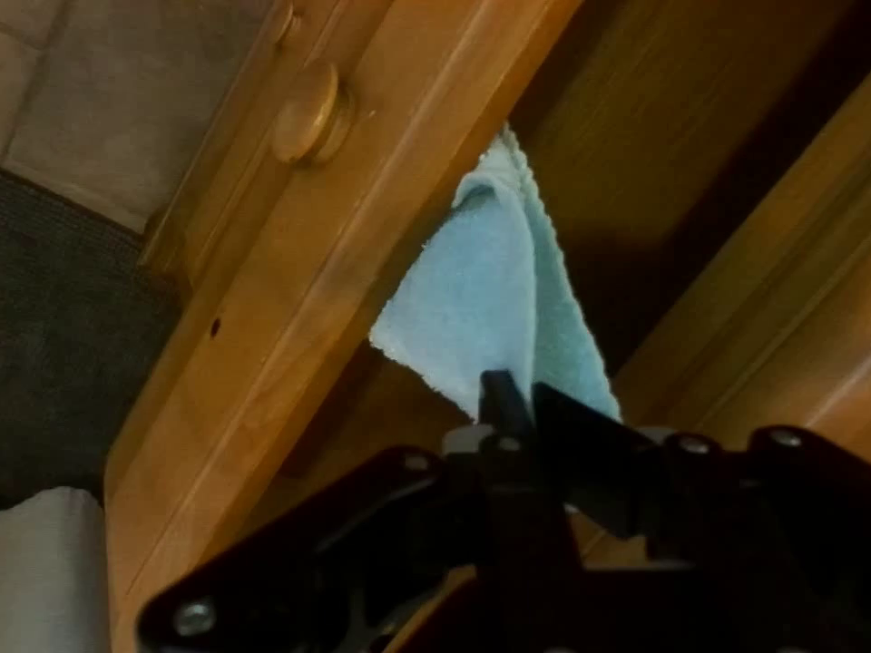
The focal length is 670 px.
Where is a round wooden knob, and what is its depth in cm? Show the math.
Pixel: (315, 114)
Edge pixels: (291, 163), (338, 76)
Size in pixels = √((338 - 291)² + (163 - 76)²) = 99 px
Physical size ≈ 3.8 cm
Distance = focal length · physical size / size in pixels = 670 · 3.8 / 99 = 25.7 cm
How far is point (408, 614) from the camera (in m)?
0.118
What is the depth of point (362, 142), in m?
0.258
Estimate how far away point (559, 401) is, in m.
0.151
